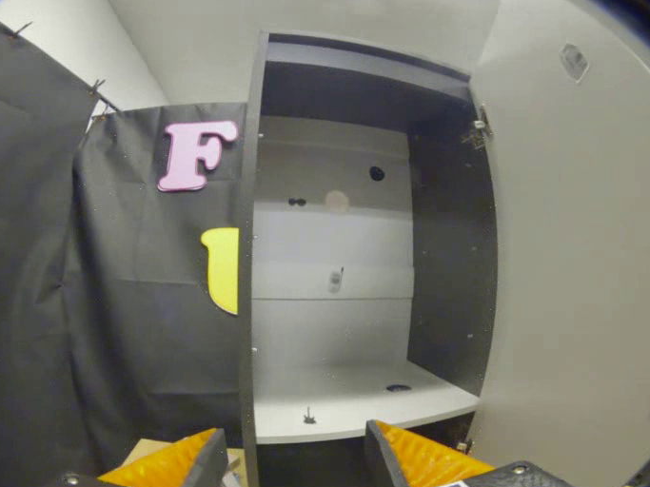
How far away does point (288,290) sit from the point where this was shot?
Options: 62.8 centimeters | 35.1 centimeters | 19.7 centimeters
62.8 centimeters
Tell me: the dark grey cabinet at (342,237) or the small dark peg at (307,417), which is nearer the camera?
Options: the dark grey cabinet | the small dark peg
the small dark peg
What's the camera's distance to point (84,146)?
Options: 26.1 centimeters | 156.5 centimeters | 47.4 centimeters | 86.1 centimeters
86.1 centimeters
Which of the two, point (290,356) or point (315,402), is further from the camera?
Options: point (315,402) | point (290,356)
point (290,356)
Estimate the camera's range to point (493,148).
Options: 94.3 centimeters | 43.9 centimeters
43.9 centimeters
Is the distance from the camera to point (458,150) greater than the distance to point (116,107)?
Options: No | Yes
No
